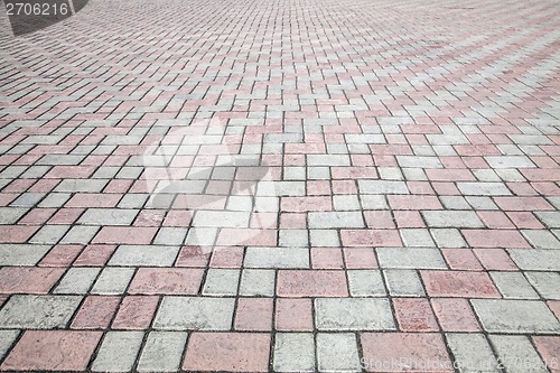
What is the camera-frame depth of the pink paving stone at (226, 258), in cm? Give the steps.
Opposite edges: (210, 257), (243, 257)
True span across the view ≈ 19.1 cm
Span in pixels = 243 - 210 = 33 px
Focal length ≈ 380 px
Depth = focal length · true span / span in pixels = 380 · 19.1 / 33 = 219.9 cm
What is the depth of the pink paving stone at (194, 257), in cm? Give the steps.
Opposite edges: (177, 257), (209, 256)
True span across the view ≈ 18.5 cm
Span in pixels = √((209 - 177)² + (257 - 256)²) = 32 px
Depth = focal length · true span / span in pixels = 380 · 18.5 / 32 = 219.7 cm
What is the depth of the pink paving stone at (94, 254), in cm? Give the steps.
Opposite edges: (73, 265), (116, 246)
True span across the view ≈ 27.3 cm
Span in pixels = √((116 - 73)² + (265 - 246)²) = 47 px
Depth = focal length · true span / span in pixels = 380 · 27.3 / 47 = 220.7 cm
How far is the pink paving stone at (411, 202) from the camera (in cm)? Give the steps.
Opposite edges: (388, 202), (440, 202)
True span across the view ≈ 36.0 cm
Span in pixels = 440 - 388 = 52 px
Depth = focal length · true span / span in pixels = 380 · 36.0 / 52 = 263.1 cm
